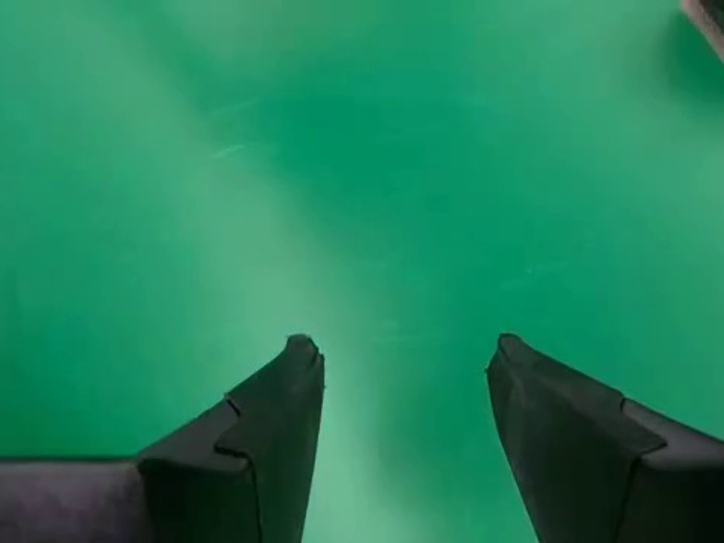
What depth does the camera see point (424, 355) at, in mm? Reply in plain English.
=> Seen from the camera, point (424, 355) lies at a depth of 224 mm.
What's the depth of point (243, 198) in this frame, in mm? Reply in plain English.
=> The depth of point (243, 198) is 259 mm.
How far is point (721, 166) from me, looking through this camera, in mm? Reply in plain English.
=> The distance from the camera to point (721, 166) is 220 mm.
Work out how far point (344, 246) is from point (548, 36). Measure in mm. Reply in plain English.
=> The Euclidean distance from point (344, 246) to point (548, 36) measures 150 mm.
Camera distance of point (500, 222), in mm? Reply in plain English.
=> The z-distance from the camera to point (500, 222) is 232 mm.
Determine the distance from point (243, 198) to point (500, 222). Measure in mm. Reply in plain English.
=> As the crow flies, point (243, 198) to point (500, 222) is 132 mm.
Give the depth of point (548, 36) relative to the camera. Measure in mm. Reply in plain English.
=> Looking through the camera, point (548, 36) is about 250 mm away.
